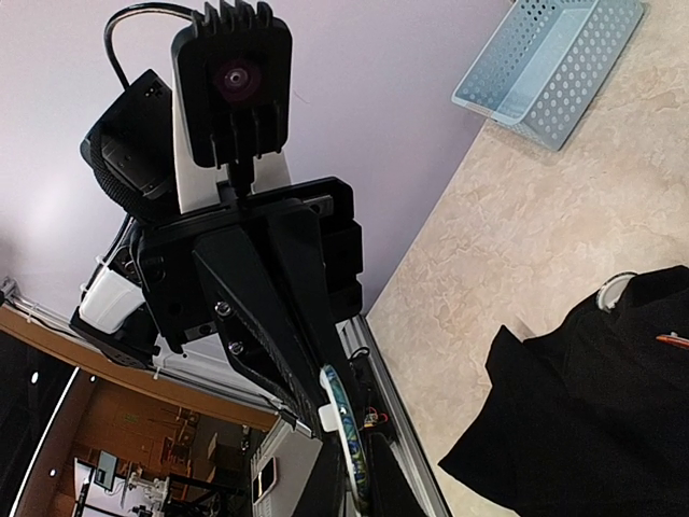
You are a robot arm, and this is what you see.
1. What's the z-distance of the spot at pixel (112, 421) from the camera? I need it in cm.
395.7
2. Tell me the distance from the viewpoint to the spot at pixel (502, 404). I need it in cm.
32.8
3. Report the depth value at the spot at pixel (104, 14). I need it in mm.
409
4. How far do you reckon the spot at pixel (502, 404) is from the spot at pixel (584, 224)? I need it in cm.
21.0
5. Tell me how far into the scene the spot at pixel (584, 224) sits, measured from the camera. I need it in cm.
34.1
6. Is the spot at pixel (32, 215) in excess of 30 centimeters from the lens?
yes
